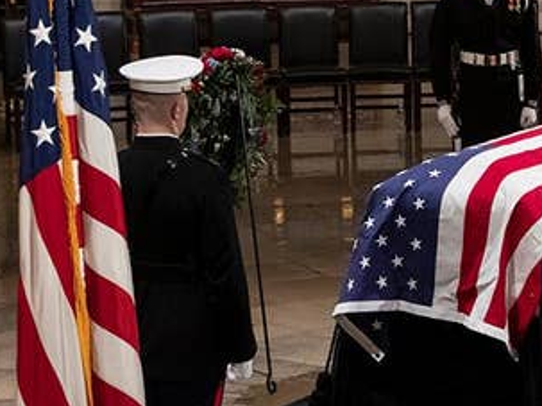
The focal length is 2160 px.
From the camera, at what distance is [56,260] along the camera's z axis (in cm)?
524

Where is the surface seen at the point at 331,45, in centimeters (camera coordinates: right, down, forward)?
(47, -122, 1686)

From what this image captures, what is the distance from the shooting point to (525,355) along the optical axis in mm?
7755

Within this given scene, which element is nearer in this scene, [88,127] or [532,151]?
[88,127]

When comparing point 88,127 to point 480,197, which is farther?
point 480,197

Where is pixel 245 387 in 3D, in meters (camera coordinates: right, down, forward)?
(-0.11, 0.80, 9.43)

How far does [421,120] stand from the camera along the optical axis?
17.0 metres

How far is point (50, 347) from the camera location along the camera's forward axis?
525 cm

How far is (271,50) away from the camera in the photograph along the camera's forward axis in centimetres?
1974

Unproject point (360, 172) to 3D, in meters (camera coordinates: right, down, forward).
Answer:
(0.62, -0.21, 14.94)

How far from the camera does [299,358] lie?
9.87 m

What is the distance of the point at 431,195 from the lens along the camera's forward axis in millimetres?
7865

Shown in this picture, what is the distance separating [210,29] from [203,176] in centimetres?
1045

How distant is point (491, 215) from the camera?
304 inches

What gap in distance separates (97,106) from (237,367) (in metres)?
1.84

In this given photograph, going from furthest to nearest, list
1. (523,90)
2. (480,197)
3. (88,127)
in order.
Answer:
(523,90) > (480,197) > (88,127)

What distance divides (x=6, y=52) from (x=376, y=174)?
308cm

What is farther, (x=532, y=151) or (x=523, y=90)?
(x=523, y=90)

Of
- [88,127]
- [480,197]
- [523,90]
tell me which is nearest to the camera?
[88,127]

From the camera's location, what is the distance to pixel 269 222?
1322cm

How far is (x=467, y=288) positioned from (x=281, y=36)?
361 inches

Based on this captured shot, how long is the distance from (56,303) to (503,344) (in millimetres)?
2860

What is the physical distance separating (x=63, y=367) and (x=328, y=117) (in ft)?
41.2
